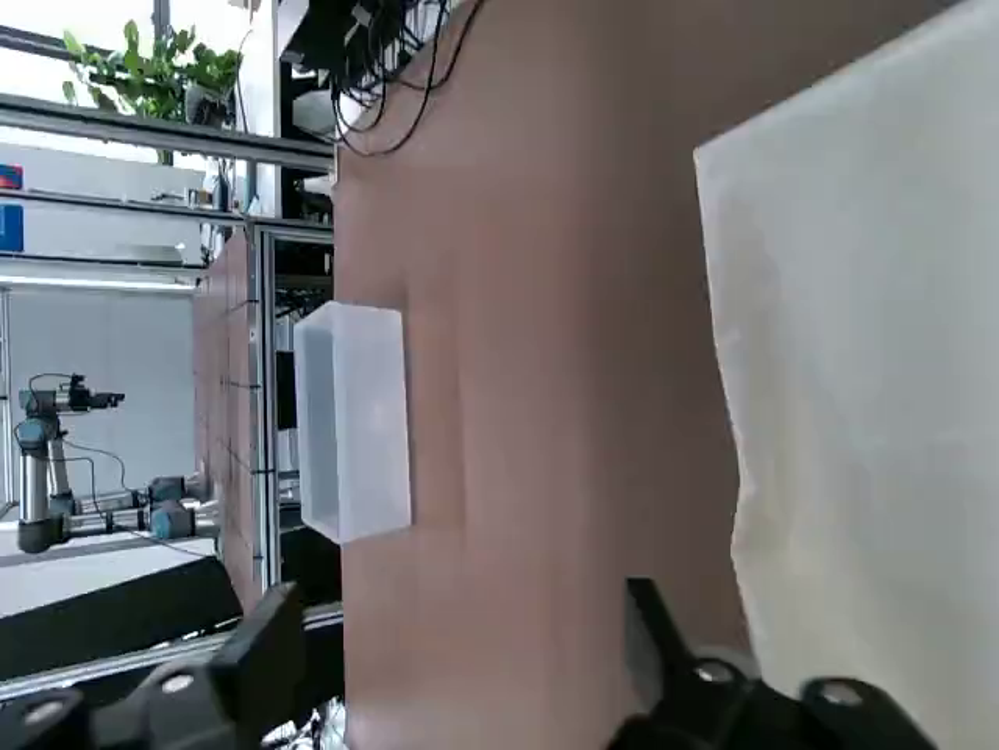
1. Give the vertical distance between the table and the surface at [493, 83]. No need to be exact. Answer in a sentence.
Measured up from the table, the surface at [493, 83] is at 0 mm.
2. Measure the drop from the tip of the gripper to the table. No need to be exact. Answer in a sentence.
The fingertips are 242 mm off the table.
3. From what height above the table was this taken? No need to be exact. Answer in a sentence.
The camera is 314 mm above the table.
